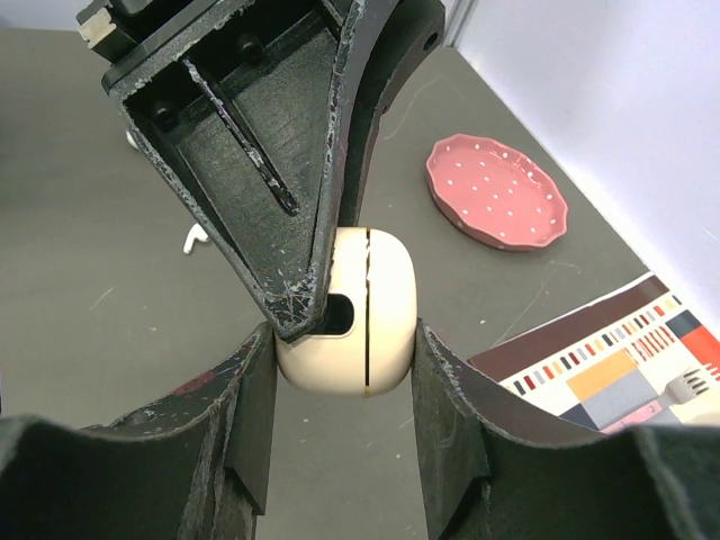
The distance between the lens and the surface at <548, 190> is 23.5 inches.
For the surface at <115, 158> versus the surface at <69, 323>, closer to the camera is the surface at <69, 323>.
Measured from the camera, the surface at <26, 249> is 14.2 inches away.
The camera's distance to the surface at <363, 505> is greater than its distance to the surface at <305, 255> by 7.9 inches.
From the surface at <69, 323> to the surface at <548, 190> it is 22.4 inches.
